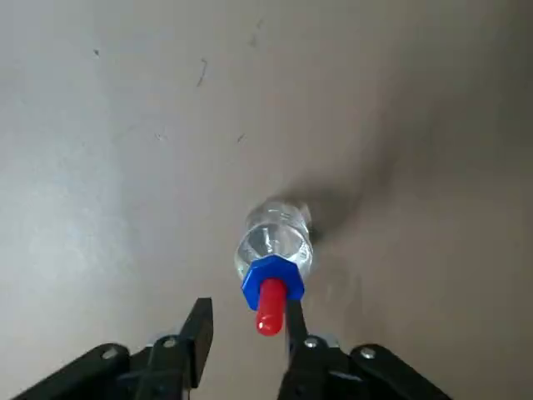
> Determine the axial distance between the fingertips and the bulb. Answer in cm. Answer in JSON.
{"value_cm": 0.9}
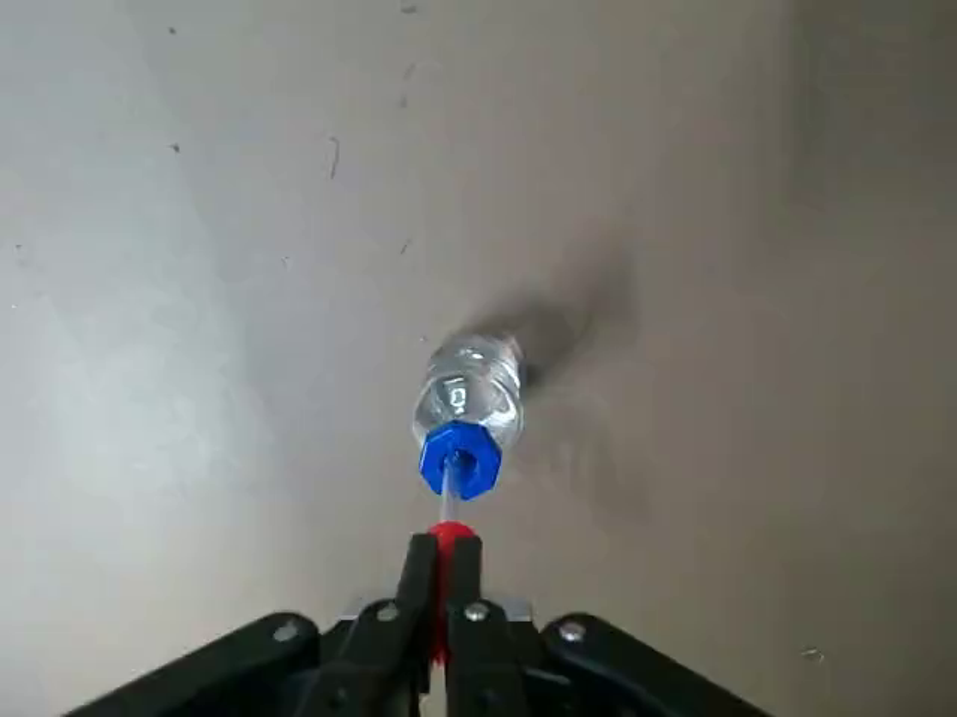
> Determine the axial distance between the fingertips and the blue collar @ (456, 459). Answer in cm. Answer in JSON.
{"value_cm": 9.0}
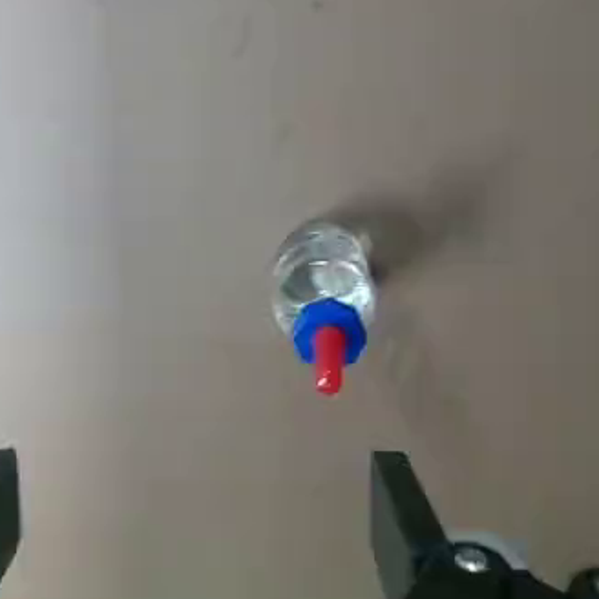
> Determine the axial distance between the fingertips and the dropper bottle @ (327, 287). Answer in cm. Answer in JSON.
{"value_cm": 21.4}
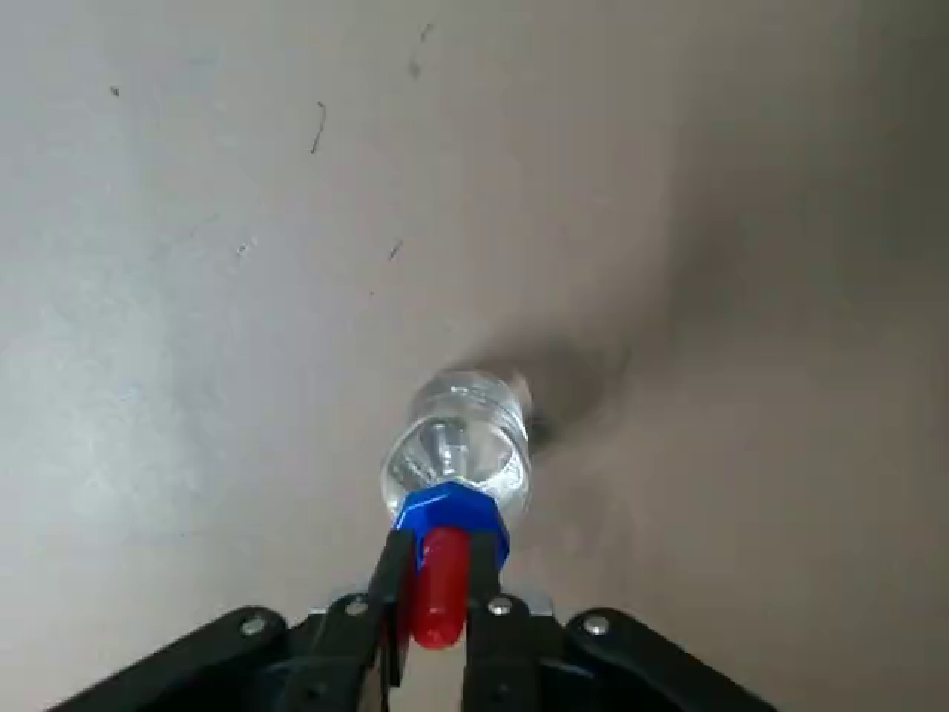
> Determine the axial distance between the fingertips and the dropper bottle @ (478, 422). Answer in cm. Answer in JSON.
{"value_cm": 6.2}
